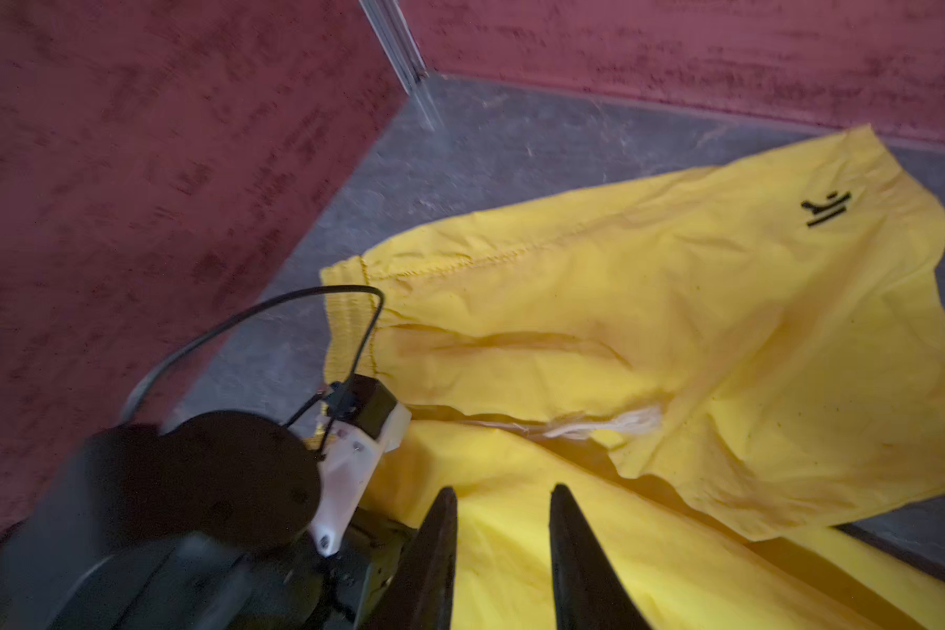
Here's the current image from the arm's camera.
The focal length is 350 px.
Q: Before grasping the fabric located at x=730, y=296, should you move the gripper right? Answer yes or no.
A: Yes
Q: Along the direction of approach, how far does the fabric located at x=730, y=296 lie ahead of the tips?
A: 0.202 metres along the approach axis.
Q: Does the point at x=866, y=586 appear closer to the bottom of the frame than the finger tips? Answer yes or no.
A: Yes.
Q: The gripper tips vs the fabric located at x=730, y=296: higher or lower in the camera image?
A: In the camera image, the gripper tips appear lower than the fabric located at x=730, y=296.
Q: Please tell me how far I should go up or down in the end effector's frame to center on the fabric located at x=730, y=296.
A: Move 0.036 metres down.
